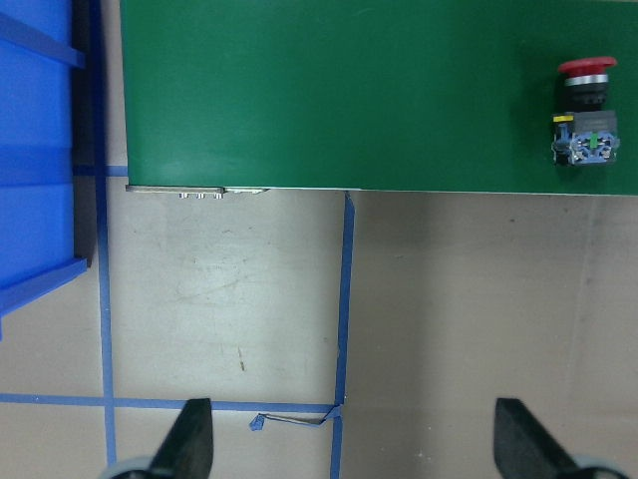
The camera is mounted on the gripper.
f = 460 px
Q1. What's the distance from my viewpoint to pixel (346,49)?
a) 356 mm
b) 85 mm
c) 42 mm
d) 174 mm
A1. a

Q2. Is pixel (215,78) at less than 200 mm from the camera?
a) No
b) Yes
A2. a

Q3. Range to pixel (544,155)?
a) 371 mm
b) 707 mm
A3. a

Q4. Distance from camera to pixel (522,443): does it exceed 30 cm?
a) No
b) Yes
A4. a

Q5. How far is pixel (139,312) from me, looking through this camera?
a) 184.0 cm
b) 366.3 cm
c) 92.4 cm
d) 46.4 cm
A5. d

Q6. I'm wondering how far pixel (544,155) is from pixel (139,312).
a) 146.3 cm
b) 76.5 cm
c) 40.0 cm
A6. c

